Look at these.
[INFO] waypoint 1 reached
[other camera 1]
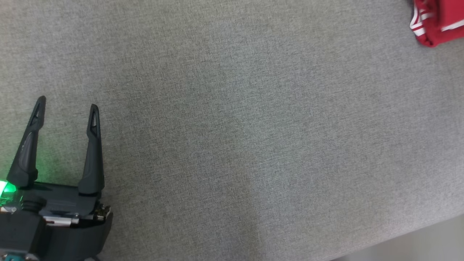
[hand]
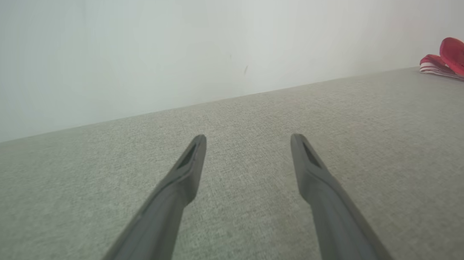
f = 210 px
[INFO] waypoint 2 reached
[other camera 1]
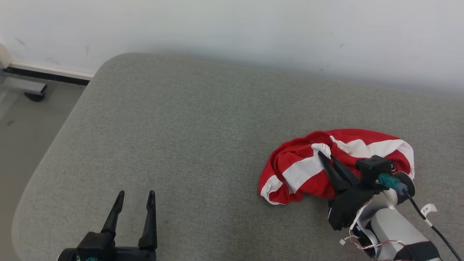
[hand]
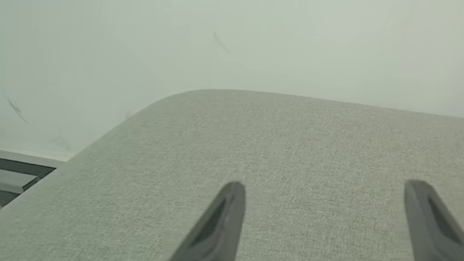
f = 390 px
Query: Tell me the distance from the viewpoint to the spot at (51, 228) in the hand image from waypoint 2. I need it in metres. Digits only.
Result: 0.32
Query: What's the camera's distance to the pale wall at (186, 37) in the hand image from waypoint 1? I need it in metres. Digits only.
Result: 0.40
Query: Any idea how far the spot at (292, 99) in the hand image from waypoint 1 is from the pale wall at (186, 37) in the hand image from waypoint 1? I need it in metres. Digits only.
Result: 0.25
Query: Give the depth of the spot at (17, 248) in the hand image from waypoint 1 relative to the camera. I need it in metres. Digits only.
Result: 0.11
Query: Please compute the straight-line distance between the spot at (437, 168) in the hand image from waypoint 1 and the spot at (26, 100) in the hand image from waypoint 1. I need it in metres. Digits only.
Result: 0.54
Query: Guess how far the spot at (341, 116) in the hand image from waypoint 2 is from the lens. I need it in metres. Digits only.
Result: 0.44
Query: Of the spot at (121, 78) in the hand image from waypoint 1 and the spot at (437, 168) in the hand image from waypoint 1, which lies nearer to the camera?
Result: spot at (437, 168) in the hand image from waypoint 1
